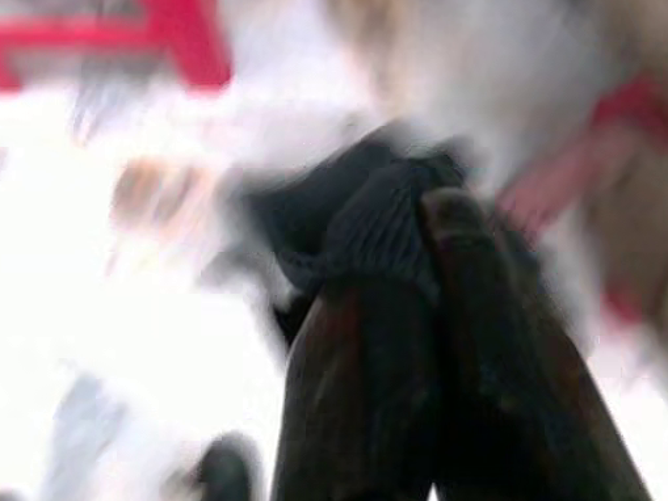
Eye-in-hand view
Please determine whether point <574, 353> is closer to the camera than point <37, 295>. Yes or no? Yes.
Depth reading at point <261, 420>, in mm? 675
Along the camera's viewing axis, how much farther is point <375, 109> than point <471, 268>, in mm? 712
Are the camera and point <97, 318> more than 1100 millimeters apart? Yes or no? No.
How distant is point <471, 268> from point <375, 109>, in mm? 743
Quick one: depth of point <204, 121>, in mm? 739
